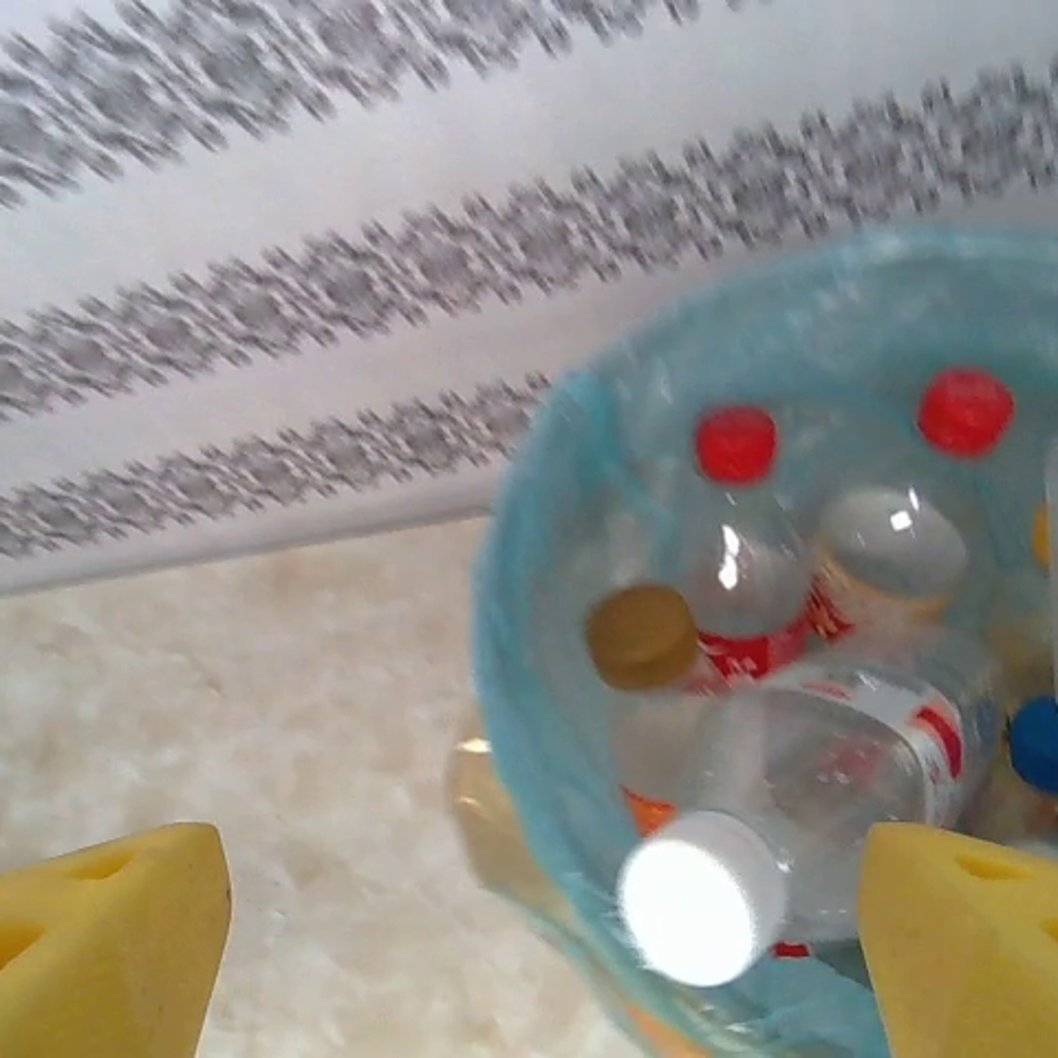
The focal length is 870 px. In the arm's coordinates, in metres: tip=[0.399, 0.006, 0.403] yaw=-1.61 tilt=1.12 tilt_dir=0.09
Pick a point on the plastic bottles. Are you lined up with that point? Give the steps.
Plastic bottles: at (803, 750)
Going straight down, the gripper lands at: (679, 1022)
Error right in the image: about 0.037 m
Error up in the image: about 0.062 m
Image right, in the arm's axes = (cos(yaw), sin(yaw)) = (cos(-1.61), sin(-1.61)) = (-0.039, -0.999)
Image up, in the arm's axes = (-sin(yaw), cos(yaw)) = (0.999, -0.039)
Move = error right * image right + error up * image up = 0.037 * (-0.039, -0.999) + 0.062 * (0.999, -0.039) = (0.060, -0.039) m
Goal = tip + move = (0.399, 0.006) + (0.060, -0.039) = (0.459, -0.033) m
Distance to move = sqrt(0.060^2 + (-0.039)^2) = 0.072 m
Lined up (within 0.02 m)? 0.072 >= 0.02, so no
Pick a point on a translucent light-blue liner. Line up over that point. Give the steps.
Translucent light-blue liner: at (534, 578)
Going straight down, the gripper lands at: (679, 1022)
Error right in the image: about -0.032 m
Error up in the image: about 0.123 m
Image right, in the arm's axes = (cos(yaw), sin(yaw)) = (cos(-1.61), sin(-1.61)) = (-0.039, -0.999)
Image up, in the arm's axes = (-sin(yaw), cos(yaw)) = (0.999, -0.039)
Move = error right * image right + error up * image up = -0.032 * (-0.039, -0.999) + 0.123 * (0.999, -0.039) = (0.124, 0.027) m
Goal = tip + move = (0.399, 0.006) + (0.124, 0.027) = (0.523, 0.033) m
Distance to move = sqrt(0.124^2 + 0.027^2) = 0.127 m
Lined up to begin with (within 0.02 m)? 0.127 >= 0.02, so no
